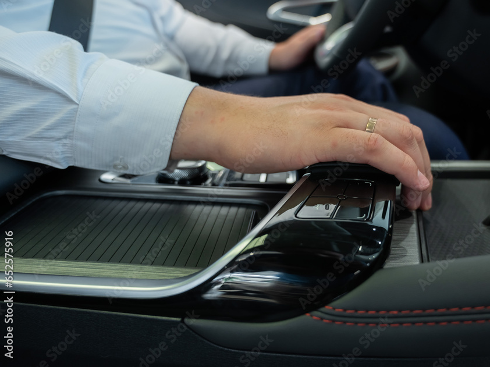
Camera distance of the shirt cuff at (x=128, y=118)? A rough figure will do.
approximately 45 centimetres
